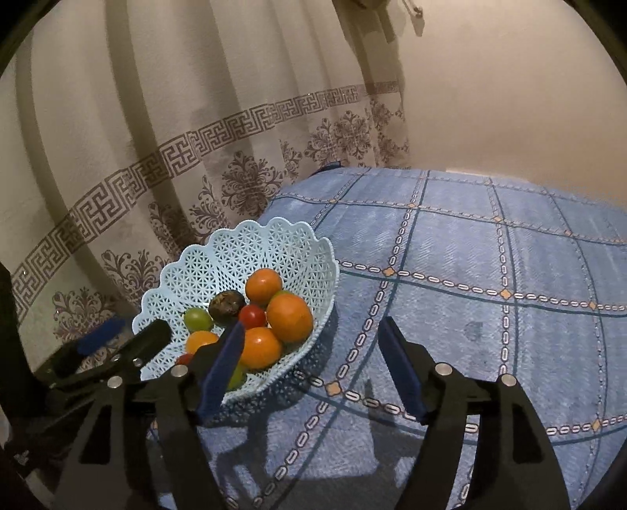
Question: From the blue checked cover at (470, 251), how far is the surface at (434, 176)? Measure in mm.
Answer: 221

Question: Depth-wise, which is further back, the surface at (119, 264) or the surface at (434, 176)?
Answer: surface at (434, 176)

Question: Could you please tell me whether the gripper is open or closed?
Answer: It is open.

Question: Tell me if the blue checked cover at (470, 251) is farther away than the surface at (198, 100).
Answer: no

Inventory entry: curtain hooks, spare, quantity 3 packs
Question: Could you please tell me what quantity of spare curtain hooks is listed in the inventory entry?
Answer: The entry lists 3 packs of spare curtain hooks.

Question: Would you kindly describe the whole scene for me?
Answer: A pale lattice basket holding round, fruit-like items in orange, red, green and dark brown sits on a blue denim-look patchwork cover. Behind it hangs a beige curtain with a Greek key border and ornate floral motifs, next to a plain cream wall. Dark gripper jaws with blue pads reach in from the bottom of the photo.

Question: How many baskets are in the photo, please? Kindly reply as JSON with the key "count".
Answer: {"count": 1}

